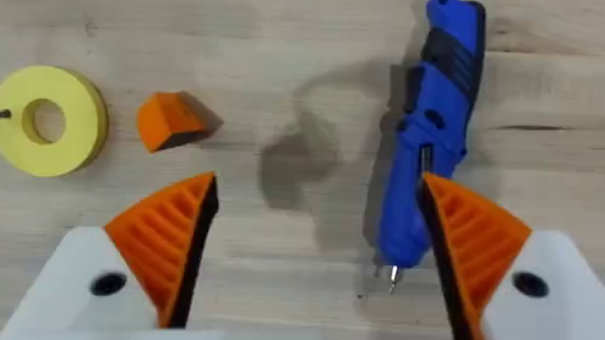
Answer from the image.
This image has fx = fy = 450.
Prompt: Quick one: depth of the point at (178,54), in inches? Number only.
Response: 14.2

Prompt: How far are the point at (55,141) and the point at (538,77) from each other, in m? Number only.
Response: 0.396

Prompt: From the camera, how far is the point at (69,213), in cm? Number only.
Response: 38.4

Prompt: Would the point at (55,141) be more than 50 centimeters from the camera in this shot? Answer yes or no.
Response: no

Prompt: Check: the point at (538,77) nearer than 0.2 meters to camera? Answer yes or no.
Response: no

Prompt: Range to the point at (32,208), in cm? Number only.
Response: 38.4

